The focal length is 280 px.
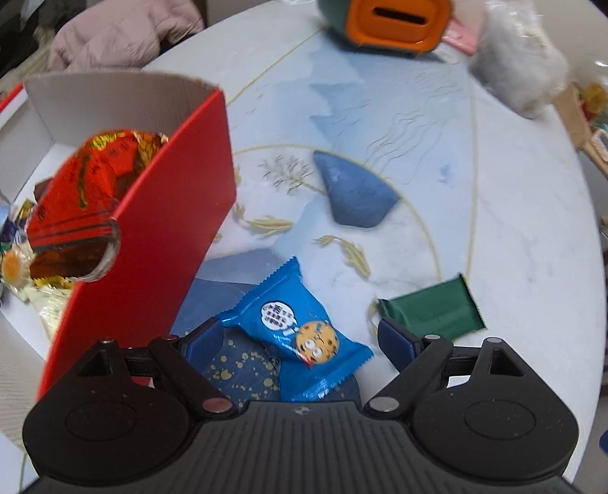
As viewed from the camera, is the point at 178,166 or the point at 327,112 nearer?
the point at 178,166

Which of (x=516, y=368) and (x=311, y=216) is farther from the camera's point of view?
(x=311, y=216)

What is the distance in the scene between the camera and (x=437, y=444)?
4.2 centimetres

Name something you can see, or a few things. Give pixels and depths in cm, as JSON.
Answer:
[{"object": "red box", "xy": [160, 243], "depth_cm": 13.3}, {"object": "desk", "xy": [513, 236], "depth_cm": 24.9}]

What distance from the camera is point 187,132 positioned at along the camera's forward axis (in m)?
0.120

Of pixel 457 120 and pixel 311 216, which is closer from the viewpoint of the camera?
pixel 311 216

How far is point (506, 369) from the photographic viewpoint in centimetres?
6.7

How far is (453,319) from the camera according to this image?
195mm

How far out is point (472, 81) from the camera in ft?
1.280

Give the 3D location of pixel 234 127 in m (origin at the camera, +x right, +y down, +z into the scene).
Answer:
(-0.067, -0.128, 0.263)

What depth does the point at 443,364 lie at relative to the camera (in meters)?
0.078

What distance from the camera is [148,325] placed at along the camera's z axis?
0.148 meters

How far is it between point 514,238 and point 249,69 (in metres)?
0.381

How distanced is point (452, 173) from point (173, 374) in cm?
31.0

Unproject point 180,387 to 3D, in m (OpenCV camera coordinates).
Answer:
(-0.032, 0.035, 0.064)

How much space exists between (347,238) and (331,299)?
52 mm

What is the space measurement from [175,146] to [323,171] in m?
0.157

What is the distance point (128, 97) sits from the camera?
151 mm
